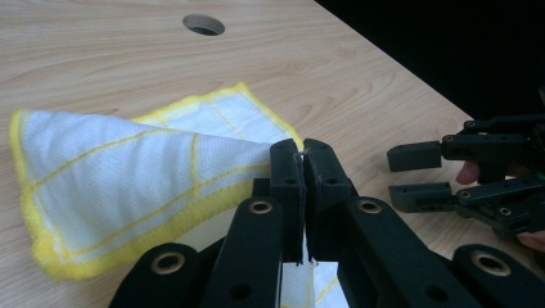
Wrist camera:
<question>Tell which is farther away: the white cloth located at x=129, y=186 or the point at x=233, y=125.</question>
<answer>The point at x=233, y=125 is deeper.</answer>
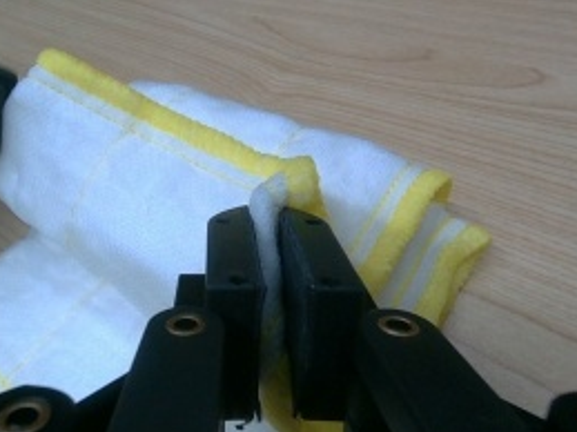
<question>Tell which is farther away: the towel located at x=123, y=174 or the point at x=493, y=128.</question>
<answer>The point at x=493, y=128 is deeper.</answer>
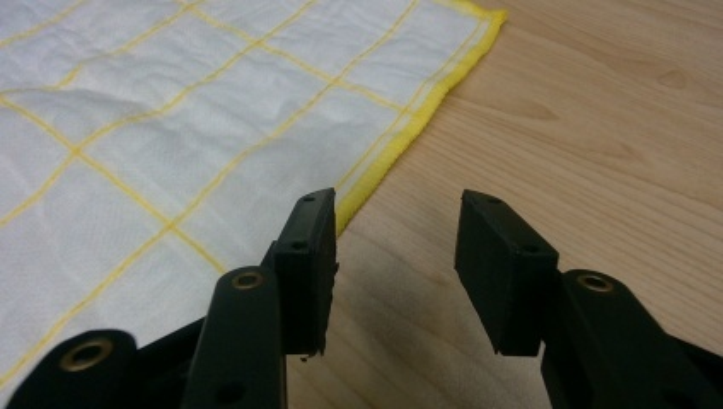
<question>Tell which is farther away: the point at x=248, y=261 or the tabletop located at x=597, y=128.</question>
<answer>The tabletop located at x=597, y=128 is deeper.</answer>
